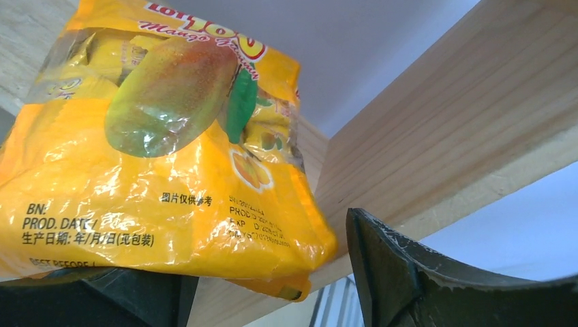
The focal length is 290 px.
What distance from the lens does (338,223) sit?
196mm

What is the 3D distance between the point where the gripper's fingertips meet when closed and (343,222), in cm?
6.0

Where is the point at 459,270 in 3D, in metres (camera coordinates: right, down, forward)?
(0.040, 0.025, 0.071)

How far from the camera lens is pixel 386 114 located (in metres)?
0.25

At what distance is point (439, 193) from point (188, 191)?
0.11 meters

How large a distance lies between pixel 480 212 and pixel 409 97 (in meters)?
0.26

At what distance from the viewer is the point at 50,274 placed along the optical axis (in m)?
0.07

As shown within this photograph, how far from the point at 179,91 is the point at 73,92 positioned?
36 mm

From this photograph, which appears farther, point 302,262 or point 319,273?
point 319,273

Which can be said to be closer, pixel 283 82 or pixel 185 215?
pixel 185 215

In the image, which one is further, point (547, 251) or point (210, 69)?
point (547, 251)

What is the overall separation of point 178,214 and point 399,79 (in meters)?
0.26

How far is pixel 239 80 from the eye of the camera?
14.9 centimetres

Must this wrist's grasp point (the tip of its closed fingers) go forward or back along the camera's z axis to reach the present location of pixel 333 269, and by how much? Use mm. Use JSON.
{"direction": "forward", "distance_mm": 19}

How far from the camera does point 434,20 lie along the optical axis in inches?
12.21

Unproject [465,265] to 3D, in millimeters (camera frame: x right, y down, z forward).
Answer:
(47, 27, 79)

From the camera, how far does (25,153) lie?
90mm

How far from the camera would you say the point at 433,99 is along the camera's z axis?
20.0cm

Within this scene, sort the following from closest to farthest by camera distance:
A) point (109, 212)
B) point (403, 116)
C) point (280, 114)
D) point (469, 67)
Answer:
point (109, 212)
point (280, 114)
point (469, 67)
point (403, 116)

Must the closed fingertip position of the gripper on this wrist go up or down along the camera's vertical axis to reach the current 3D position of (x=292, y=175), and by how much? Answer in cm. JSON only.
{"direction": "up", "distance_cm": 2.1}

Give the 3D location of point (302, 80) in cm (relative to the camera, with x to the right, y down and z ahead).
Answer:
(1.3, -11.4, 38.8)

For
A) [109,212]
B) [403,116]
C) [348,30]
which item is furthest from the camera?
[348,30]

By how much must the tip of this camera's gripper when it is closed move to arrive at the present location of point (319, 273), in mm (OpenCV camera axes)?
(23, 38, 23)

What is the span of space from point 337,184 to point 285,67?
4.06 inches

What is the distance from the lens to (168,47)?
13.0 cm

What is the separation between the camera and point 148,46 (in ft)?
0.42
